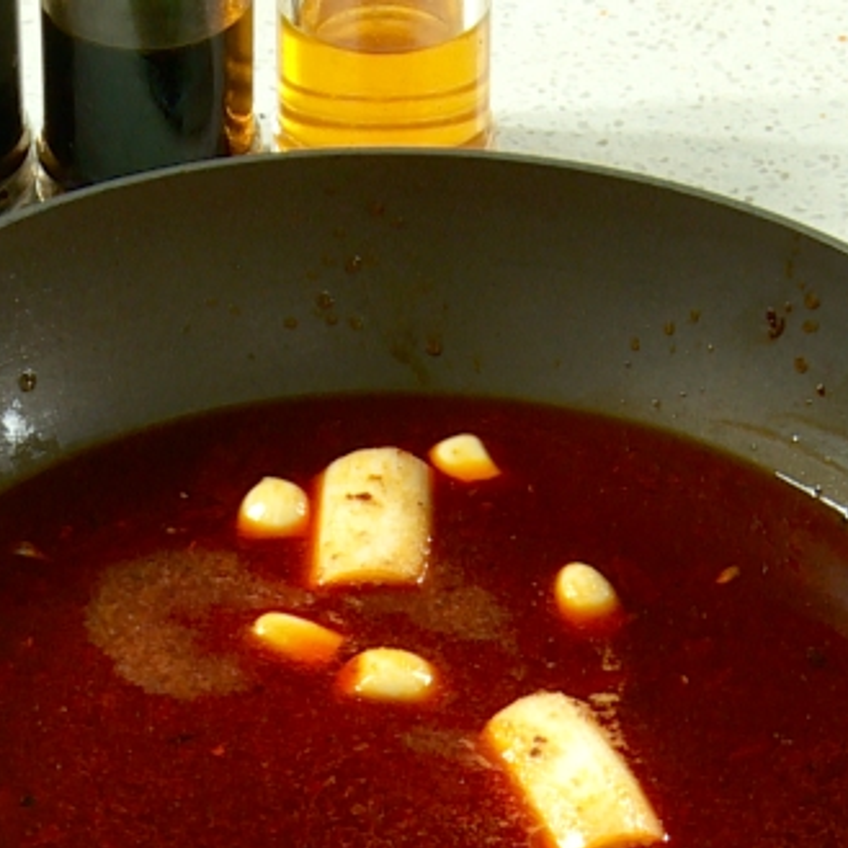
1. How wide is the white ginger slice seen at <570, 777>, so I know how far to open the claw? [millimetres] Digits only.
21
2. Camera distance of the white ginger slice seen at <570, 777>? [millimetres] Digits only.
828
